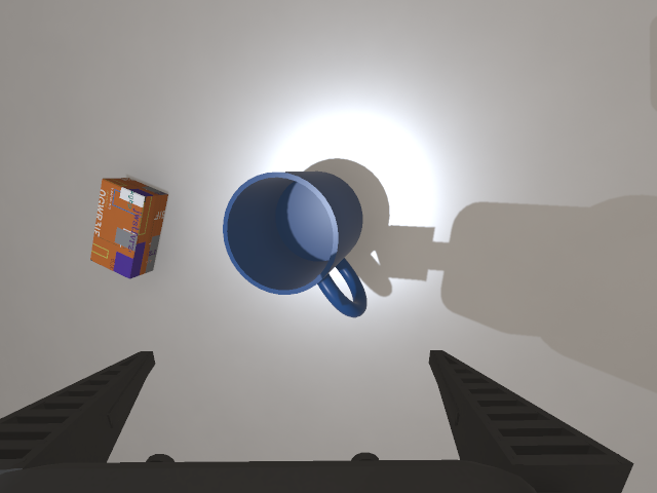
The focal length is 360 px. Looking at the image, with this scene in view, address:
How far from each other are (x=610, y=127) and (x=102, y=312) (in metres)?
0.453

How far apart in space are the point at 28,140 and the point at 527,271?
45.6cm

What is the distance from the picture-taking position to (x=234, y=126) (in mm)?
292

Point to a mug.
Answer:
[296, 235]

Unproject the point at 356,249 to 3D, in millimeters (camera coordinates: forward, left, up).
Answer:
(285, -22, -2)

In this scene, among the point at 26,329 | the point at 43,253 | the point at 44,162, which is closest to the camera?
the point at 44,162

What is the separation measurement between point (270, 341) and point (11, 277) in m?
0.307

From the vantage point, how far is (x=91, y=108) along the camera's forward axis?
32.5 cm

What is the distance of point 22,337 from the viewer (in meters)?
0.411

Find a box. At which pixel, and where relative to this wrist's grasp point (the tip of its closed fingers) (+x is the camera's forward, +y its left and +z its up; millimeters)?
(127,226), offset (185, 156, 53)

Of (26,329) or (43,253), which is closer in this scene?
(43,253)

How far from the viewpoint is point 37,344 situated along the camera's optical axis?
1.334 ft

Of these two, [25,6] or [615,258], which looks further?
[25,6]

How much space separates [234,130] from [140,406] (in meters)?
0.302

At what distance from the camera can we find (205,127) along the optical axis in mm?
299

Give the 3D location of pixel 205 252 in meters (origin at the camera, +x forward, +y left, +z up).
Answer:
(0.323, 0.109, -0.005)

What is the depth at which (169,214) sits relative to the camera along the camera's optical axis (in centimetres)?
32.5

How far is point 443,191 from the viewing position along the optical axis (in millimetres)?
259

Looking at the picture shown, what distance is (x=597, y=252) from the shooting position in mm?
240
